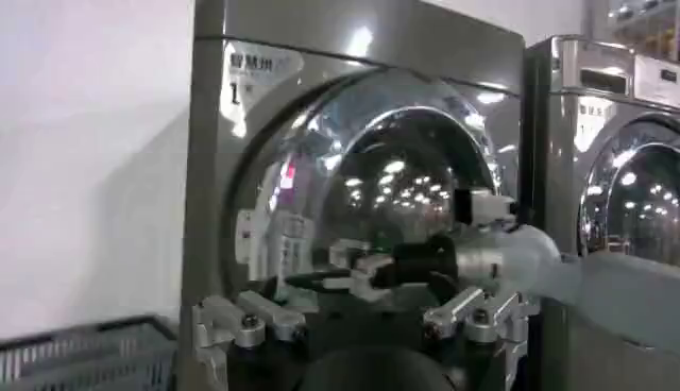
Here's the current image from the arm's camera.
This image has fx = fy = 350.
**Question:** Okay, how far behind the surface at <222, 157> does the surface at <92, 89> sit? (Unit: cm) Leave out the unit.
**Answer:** 51

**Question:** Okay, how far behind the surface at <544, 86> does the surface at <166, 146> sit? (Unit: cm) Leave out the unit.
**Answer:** 33

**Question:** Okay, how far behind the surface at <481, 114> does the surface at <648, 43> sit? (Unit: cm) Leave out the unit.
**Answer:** 117

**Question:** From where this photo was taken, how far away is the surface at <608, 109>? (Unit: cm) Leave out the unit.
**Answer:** 82

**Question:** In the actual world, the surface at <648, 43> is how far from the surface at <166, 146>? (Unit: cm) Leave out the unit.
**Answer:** 244

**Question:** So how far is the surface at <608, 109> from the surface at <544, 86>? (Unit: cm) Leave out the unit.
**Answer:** 16

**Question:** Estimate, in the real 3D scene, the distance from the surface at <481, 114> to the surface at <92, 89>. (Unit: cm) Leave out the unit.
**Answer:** 109

